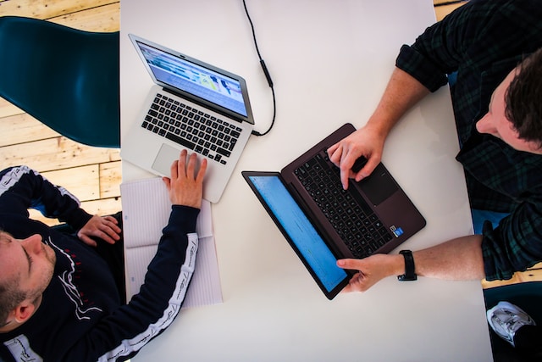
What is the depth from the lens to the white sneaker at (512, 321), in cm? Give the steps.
Edge pixels: (486, 314), (515, 344)
Real span across the line of sight ~ 13.2 cm
Span in the image = sqrt((515 - 486)**2 + (344 - 314)**2) = 42 px
Focal length ~ 360 px
Depth = focal length * real span / span in the image = 360 * 13.2 / 42 = 113.1 cm
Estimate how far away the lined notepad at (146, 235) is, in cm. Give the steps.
Edge pixels: (128, 181), (128, 300)
Real span across the line of sight ~ 33.0 cm
Span in the image = 300 - 181 = 119 px
Depth = focal length * real span / span in the image = 360 * 33.0 / 119 = 99.8 cm
